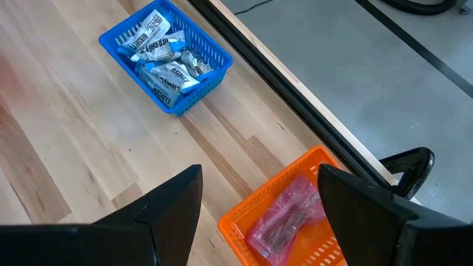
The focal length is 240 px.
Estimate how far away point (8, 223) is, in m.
0.296
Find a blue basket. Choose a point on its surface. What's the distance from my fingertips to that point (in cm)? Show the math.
Where the fingertips would meet: pixel (264, 174), depth ≈ 10.9 cm
Blue basket: pixel (216, 56), depth ≈ 33.7 cm
Forward = object depth - fingertip depth = 33.7 - 10.9 = 22.8 cm
Right of the fingertips ≈ -4.6 cm
Down from the fingertips ≈ -12.6 cm
Straight-line distance = sqrt(forward^2 + right^2 + down^2) = sqrt(22.8^2 + (-4.6)^2 + (-12.6)^2) = 26.5 cm
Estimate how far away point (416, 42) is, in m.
1.498
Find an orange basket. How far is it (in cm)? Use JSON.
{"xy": [315, 250], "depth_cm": 29.5}
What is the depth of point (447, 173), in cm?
124.4
